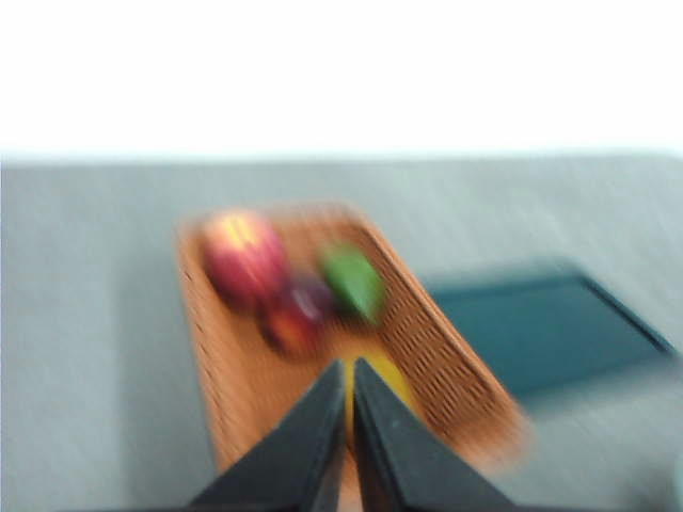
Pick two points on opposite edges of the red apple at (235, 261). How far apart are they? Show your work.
True size: about 6.9 cm
Opposite edges: (207, 270), (282, 248)
Apparent size = sqrt((282 - 207)^2 + (270 - 248)^2) = 78 px
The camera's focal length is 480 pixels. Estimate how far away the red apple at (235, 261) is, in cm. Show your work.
Depth = focal length * true size / apparent size = 480 * 6.9 / 78 = 42.5 cm
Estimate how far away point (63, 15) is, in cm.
57.3
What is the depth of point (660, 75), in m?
0.952
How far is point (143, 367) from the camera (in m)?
0.395
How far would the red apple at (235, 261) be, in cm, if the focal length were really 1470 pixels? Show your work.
Depth = focal length * true size / apparent size = 1470 * 6.9 / 78 = 130.0 cm
